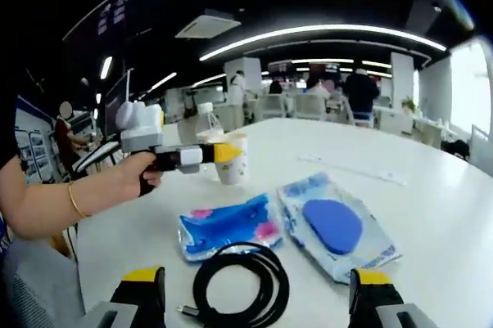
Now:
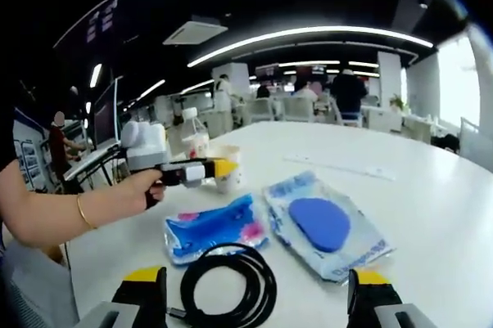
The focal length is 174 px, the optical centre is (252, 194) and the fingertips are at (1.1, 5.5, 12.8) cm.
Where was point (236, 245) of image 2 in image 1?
[250, 244]
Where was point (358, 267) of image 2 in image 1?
[364, 269]
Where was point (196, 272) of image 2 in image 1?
[209, 270]
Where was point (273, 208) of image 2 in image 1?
[287, 208]
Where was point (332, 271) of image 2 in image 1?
[344, 273]
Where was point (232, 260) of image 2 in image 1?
[245, 259]
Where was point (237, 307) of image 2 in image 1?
[251, 307]
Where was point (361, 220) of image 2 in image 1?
[373, 224]
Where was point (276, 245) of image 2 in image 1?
[290, 246]
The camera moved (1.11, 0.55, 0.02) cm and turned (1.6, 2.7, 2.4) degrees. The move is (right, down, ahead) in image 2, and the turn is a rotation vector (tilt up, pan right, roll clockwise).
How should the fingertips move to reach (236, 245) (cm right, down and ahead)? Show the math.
Match in image 1: (250, 244)
Lens distortion: small
With the camera's turn undone = (250, 244) rotated by (-1.6, -2.7, -2.4) degrees = (244, 250)
Shift in x = 244 - 236 = 8 px, too small to triangulate
Depth by eye: about 19.8 cm
Right of the camera: about -2.0 cm
Down from the camera: about 6.1 cm
Offset = (right, down, depth) - fingertips = (-2.0, 6.1, 19.8) - (1.1, 5.5, 12.8) = (-3.1, 0.6, 7.0) cm
Would the fingertips close on that exact spot? no
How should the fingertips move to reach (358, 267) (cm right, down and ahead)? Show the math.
Match in image 1: (364, 269)
Lens distortion: too large to triangulate
Depth by eye: about 14.5 cm
Right of the camera: about 11.0 cm
Down from the camera: about 7.7 cm
Offset = (right, down, depth) - fingertips = (11.0, 7.7, 14.5) - (1.1, 5.5, 12.8) = (9.9, 2.2, 1.7) cm
Would the fingertips close on that exact spot? no
